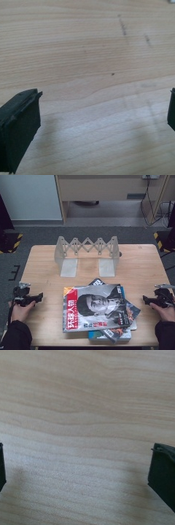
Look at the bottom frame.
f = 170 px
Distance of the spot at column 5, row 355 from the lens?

Roughly 143 mm

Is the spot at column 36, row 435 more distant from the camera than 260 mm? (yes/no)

No

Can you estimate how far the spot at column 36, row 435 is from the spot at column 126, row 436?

Roughly 61 mm

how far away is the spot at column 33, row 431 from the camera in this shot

Roughly 116 mm

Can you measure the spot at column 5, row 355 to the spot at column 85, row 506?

Roughly 138 mm

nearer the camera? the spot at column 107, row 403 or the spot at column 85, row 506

The spot at column 85, row 506

